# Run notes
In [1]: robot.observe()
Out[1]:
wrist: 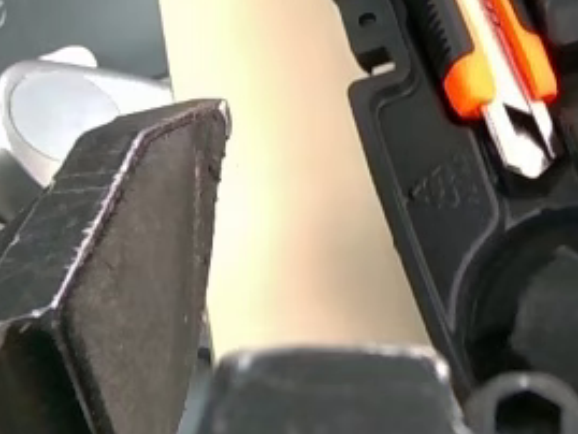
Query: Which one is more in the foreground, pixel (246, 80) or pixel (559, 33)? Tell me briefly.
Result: That would be pixel (559, 33).
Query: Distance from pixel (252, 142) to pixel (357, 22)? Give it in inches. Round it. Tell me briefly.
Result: Around 2 in.
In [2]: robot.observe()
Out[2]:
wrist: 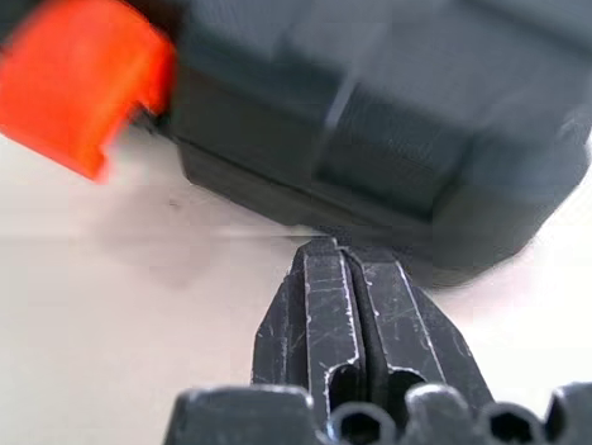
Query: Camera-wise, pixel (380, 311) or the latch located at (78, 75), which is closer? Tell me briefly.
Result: Pixel (380, 311).
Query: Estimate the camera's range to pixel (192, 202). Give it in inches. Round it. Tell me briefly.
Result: Looks like 6 in.
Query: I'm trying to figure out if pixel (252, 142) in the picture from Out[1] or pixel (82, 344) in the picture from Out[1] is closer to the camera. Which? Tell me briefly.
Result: Pixel (82, 344) in the picture from Out[1] is closer to the camera.
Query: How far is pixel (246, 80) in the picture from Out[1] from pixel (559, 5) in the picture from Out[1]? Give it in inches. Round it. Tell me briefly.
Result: 4 in or so.
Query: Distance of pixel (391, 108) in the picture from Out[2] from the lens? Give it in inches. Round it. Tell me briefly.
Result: It's roughly 4 in from the lens.
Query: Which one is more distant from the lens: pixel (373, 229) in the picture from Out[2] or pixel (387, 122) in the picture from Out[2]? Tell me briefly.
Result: My answer is pixel (373, 229) in the picture from Out[2].
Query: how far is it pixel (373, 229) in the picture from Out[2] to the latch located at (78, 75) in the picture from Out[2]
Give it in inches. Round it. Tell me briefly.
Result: It comes to 3 in.
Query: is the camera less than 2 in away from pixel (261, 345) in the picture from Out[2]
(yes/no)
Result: no
